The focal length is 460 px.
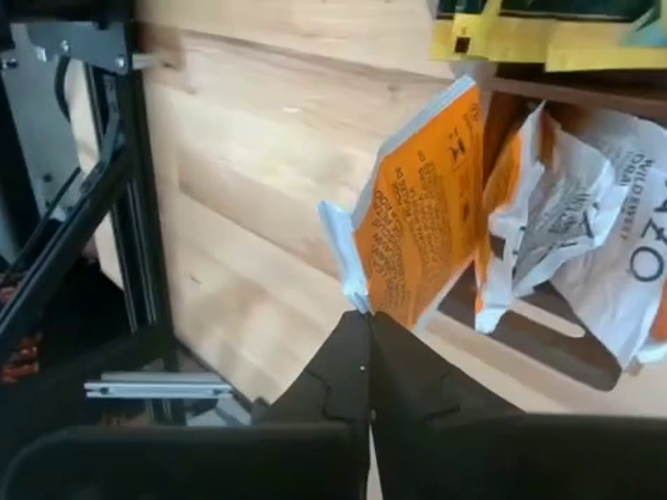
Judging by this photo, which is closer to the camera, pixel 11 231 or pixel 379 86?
pixel 379 86

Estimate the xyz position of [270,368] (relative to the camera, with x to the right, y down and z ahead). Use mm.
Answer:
(-58, 108, 411)

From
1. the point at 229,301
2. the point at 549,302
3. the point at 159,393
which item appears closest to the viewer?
the point at 549,302

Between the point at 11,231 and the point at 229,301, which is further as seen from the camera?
the point at 11,231

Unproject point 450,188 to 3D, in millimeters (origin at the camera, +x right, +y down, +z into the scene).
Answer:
(32, -17, 126)

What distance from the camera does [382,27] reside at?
0.742 feet

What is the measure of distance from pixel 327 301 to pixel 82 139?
1.256ft

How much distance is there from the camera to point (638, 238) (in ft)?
0.405

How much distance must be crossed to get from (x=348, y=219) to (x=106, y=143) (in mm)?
380

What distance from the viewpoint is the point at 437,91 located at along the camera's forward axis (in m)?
0.218

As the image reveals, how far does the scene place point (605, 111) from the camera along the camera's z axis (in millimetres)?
131

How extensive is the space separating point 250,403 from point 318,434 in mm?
455

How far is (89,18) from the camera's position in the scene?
35.5 cm

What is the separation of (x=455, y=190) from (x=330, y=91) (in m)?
0.156

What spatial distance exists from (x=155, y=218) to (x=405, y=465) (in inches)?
17.13

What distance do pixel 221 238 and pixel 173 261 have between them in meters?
0.107

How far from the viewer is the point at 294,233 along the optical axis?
12.83 inches

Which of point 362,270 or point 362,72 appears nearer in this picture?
point 362,270

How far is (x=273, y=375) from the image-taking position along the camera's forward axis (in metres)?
0.413

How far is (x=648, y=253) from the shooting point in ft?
0.402

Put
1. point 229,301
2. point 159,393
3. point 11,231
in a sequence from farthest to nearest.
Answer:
point 11,231
point 159,393
point 229,301

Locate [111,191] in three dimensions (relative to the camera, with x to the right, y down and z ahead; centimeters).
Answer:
(-20.3, -5.3, 41.0)

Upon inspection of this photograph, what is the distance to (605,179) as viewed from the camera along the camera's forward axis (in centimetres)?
12.7
